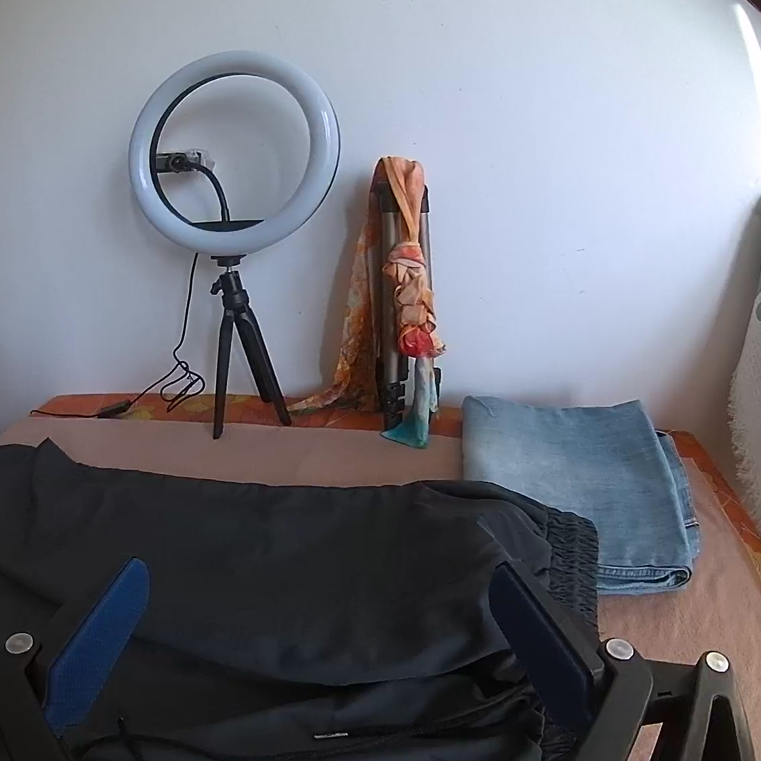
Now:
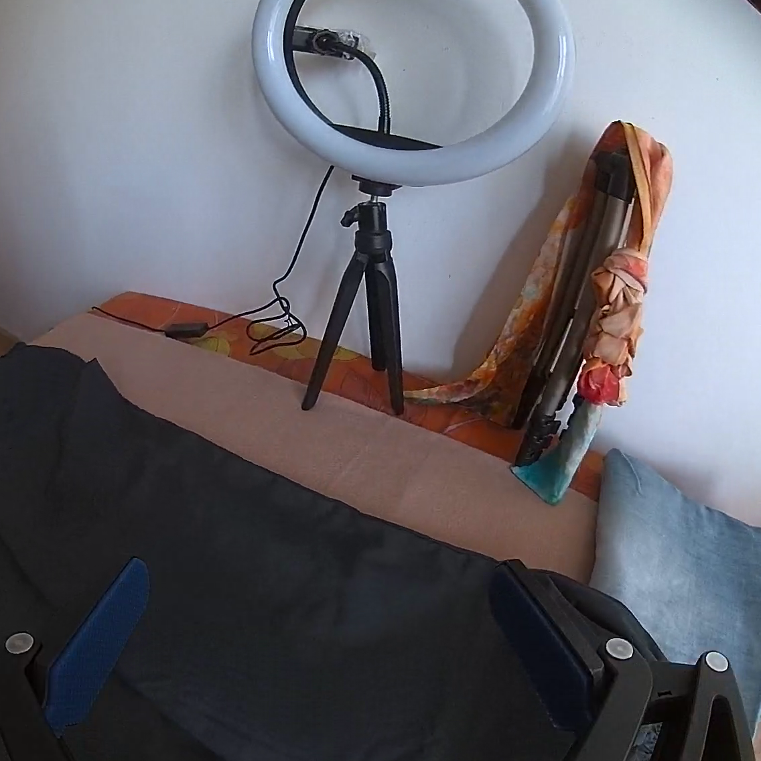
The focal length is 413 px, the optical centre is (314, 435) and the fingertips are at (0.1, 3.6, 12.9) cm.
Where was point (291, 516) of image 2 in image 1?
[218, 499]
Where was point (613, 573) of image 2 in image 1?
[478, 468]
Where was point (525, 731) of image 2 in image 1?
[428, 572]
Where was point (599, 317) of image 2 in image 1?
[396, 296]
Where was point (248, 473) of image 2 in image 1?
[181, 483]
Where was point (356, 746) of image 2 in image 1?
[298, 617]
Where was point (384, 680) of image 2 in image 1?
[309, 575]
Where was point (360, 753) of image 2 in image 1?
[301, 620]
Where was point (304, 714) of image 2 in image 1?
[253, 607]
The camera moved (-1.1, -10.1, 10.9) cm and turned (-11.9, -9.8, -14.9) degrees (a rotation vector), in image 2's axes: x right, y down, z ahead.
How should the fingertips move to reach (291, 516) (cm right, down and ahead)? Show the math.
In image 1: (218, 499)
Lens distortion: small
With the camera's turn undone = (218, 499) rotated by (11.9, 9.8, 14.9) degrees = (288, 396)
Shift in y = 396 - 516 = -120 px
Pixels from centre = 396 - 435 = -39 px
Depth = (focal length * move down - pixels from centre * move ahead) / shift = (413 * (-10.1) - (-39) * 10.9) / (-120) = (-4171.3 - (-425.1)) / (-120) = -3746.2 / (-120) = 31.2 cm
Right of the camera = (x - centre x) * depth / focal length = (291 - 314) * 31.2 / 413 = -1.7 cm
Down from the camera = (y - centre y) * depth / focal length = (516 - 435) * 31.2 / 413 = 6.1 cm
Offset = (right, down, depth) - fingertips = (-1.7, 6.1, 31.2) - (0.1, 3.6, 12.9) = (-1.8, 2.5, 18.3) cm
Between the fingers? no
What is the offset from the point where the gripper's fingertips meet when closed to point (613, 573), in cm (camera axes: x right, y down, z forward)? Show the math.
In image 1: (478, 468)
Lens distortion: too large to triangulate
Estimated depth: about 24.0 cm
Right of the camera: about 22.7 cm
Down from the camera: about 10.5 cm
Offset = (right, down, depth) - fingertips = (22.7, 10.5, 24.0) - (0.1, 3.6, 12.9) = (22.6, 6.9, 11.1) cm
Between the fingers? no
